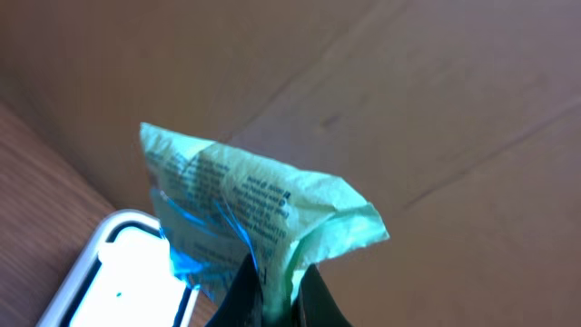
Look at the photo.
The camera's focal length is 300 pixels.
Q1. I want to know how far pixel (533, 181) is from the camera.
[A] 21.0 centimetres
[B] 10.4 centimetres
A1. [A]

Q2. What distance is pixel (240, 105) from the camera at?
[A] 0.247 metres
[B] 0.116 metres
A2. [A]

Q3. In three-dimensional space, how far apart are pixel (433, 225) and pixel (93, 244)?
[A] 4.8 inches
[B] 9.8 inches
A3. [B]

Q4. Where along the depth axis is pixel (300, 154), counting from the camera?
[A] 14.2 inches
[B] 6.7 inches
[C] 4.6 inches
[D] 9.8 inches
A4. [D]

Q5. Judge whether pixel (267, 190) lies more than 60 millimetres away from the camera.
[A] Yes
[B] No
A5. [A]

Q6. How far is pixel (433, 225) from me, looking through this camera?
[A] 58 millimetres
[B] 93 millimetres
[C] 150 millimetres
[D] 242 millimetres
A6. [D]

